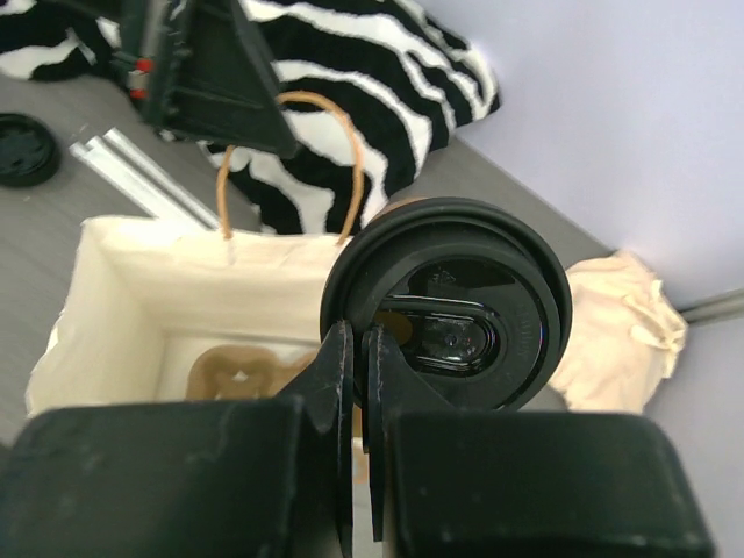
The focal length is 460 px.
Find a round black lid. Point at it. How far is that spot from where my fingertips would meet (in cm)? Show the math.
Where the fingertips would meet: pixel (365, 333), depth: about 14.9 cm
Round black lid: pixel (29, 151), depth: about 55.4 cm
Forward = object depth - fingertip depth = 55.4 - 14.9 = 40.5 cm
Right of the fingertips: about -42.1 cm
Down from the fingertips: about -17.4 cm
Straight-line distance = sqrt(forward^2 + right^2 + down^2) = sqrt(40.5^2 + (-42.1)^2 + (-17.4)^2) = 61.0 cm
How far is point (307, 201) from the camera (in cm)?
55.7
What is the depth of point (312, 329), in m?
0.499
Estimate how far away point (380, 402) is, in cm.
8.2
